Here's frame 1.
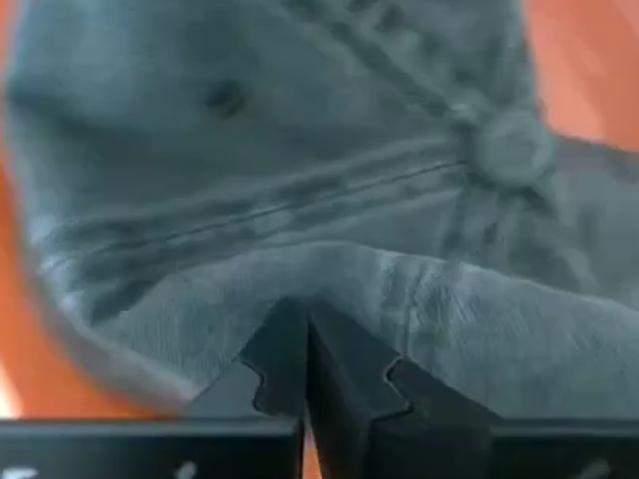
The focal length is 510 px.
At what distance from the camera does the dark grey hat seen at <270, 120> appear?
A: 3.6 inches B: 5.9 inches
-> B: 5.9 inches
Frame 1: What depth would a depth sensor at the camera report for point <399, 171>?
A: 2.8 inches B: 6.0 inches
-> B: 6.0 inches
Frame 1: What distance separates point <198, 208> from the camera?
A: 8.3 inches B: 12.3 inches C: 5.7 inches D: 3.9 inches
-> C: 5.7 inches
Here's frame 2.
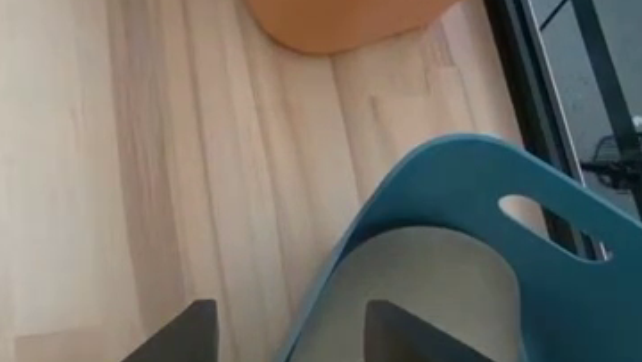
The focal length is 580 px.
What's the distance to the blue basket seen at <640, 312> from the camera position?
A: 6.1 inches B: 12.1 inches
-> B: 12.1 inches
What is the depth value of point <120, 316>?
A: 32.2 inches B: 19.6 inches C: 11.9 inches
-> C: 11.9 inches
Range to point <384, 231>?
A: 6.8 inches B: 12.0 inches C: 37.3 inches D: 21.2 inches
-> B: 12.0 inches
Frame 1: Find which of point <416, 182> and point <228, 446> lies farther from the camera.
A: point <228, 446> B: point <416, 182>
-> B: point <416, 182>
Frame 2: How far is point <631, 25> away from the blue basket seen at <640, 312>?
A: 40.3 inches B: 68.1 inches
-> B: 68.1 inches
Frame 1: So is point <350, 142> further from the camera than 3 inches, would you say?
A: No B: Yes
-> B: Yes
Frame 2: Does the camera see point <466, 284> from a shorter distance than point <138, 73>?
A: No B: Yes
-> B: Yes
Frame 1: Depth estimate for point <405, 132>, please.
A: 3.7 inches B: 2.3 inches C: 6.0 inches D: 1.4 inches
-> C: 6.0 inches
